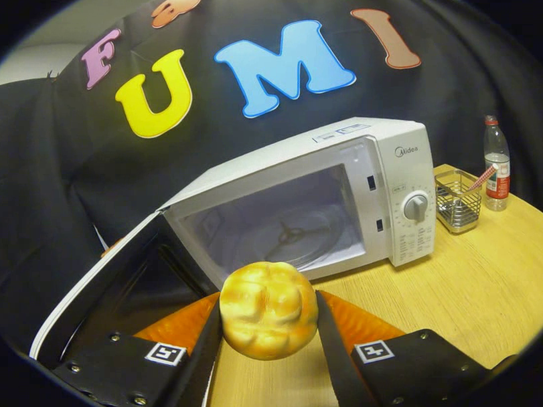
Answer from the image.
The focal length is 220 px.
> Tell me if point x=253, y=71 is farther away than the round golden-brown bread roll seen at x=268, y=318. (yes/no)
Yes
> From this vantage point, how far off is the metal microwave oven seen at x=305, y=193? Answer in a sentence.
The depth of the metal microwave oven seen at x=305, y=193 is 527 mm.
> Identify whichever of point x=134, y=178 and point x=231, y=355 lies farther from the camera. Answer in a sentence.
Comparing point x=231, y=355 and point x=134, y=178, the more distant object is point x=134, y=178.
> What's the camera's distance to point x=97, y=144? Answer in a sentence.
The distance between the lens and point x=97, y=144 is 623 mm.
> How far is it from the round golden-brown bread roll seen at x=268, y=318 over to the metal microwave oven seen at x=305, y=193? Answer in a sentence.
The straight-line distance between the round golden-brown bread roll seen at x=268, y=318 and the metal microwave oven seen at x=305, y=193 is 444 mm.
